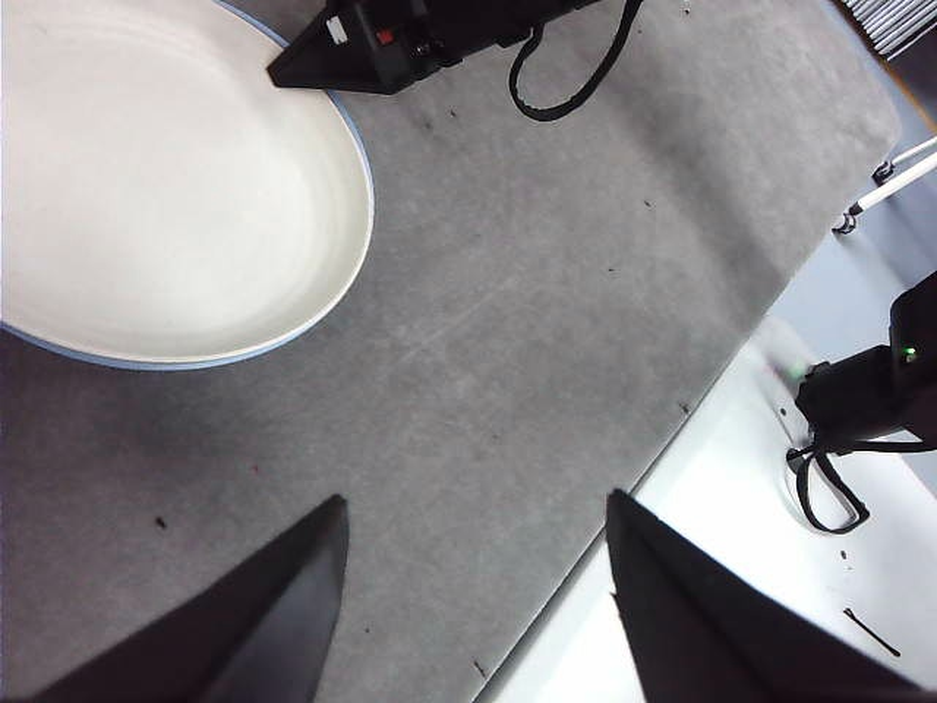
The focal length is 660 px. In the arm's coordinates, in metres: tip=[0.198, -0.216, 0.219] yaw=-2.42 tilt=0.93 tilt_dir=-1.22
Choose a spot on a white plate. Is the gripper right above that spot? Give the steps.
White plate: at (191, 201)
Going straight down, the gripper lands at: (278, 624)
Gap right in the image ~ -0.069 m
Gap up in the image ~ 0.174 m
Image right, in the arm's axes = (cos(yaw), sin(yaw)) = (cos(-2.42), sin(-2.42)) = (-0.751, -0.661)
Image up, in the arm's axes = (-sin(yaw), cos(yaw)) = (0.661, -0.751)
Move = gap right * image right + gap up * image up = -0.069 * (-0.751, -0.661) + 0.174 * (0.661, -0.751) = (0.167, -0.085) m
New position = tip + move = (0.198, -0.216) + (0.167, -0.085) = (0.365, -0.301) m
Length of the move = sqrt(0.167**2 + (-0.085)**2) = 0.187 m
Lined up (within 0.02 m)? 0.187 >= 0.02, so no
